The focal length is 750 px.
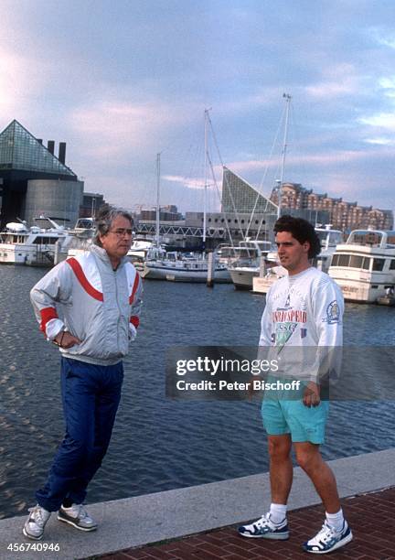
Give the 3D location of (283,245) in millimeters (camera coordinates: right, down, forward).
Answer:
(534, -212, 4645)

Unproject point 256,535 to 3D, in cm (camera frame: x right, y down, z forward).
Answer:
(36, 156, 460)

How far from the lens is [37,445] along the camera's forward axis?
9914mm

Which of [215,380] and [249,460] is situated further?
[249,460]

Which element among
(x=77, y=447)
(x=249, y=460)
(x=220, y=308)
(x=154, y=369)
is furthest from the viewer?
(x=220, y=308)

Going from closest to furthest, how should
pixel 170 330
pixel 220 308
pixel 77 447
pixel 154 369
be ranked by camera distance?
pixel 77 447
pixel 154 369
pixel 170 330
pixel 220 308

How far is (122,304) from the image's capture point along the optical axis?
464cm

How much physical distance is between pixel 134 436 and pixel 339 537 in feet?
20.5

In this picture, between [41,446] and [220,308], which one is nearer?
[41,446]

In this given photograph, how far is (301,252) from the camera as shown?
464 centimetres

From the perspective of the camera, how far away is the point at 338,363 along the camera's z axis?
441 cm

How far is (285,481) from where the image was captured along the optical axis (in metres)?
4.68

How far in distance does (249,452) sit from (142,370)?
7030mm

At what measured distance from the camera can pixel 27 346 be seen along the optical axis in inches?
782

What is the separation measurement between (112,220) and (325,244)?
54720mm

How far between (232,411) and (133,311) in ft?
24.7

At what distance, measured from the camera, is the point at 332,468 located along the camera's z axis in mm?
6305

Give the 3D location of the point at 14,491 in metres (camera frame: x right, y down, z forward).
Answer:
(-1.95, 2.25, 7.98)

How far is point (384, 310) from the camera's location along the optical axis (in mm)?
40438

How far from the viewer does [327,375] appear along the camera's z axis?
4.48 m

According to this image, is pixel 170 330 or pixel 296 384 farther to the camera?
pixel 170 330

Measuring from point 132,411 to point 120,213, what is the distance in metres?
7.82

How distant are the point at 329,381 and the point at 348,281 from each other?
3998cm
